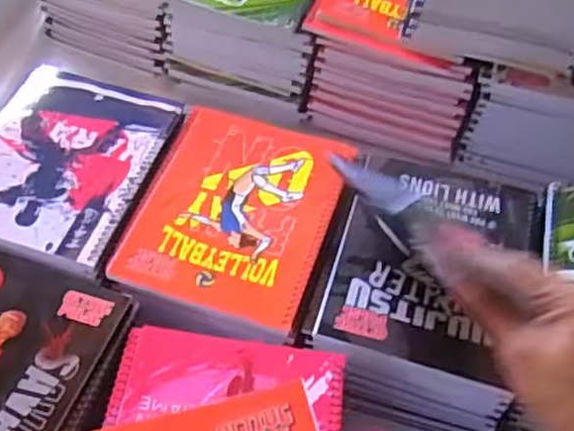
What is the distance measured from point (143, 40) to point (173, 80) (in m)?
0.055

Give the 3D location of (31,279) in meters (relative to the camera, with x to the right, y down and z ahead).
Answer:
(-0.194, 0.049, 0.504)

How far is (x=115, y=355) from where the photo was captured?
1.576 ft

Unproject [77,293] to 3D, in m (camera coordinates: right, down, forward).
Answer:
(-0.157, 0.058, 0.500)

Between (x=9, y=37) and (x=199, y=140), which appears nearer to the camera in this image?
(x=199, y=140)

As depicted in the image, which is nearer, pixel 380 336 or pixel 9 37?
pixel 380 336

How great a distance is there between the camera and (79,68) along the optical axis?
31.20 inches

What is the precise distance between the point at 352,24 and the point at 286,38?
0.065m

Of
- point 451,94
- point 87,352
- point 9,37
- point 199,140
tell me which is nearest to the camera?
point 87,352

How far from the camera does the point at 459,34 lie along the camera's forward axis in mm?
653

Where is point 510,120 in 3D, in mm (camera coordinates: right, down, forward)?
(210, -89, 680)

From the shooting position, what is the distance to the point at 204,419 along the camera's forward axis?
0.335 metres

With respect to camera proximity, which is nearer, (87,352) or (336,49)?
(87,352)

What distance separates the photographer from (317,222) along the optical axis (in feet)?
1.849

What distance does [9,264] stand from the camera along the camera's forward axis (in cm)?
51.0

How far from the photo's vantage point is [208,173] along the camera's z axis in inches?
23.14

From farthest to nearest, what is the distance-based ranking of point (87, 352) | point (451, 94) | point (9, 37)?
point (9, 37) → point (451, 94) → point (87, 352)

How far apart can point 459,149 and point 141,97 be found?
0.323 metres

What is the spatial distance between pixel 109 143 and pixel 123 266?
130 millimetres

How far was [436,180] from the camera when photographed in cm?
60.7

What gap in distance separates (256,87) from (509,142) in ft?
0.847

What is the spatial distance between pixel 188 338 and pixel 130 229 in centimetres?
10.8

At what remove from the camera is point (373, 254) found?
1.802ft
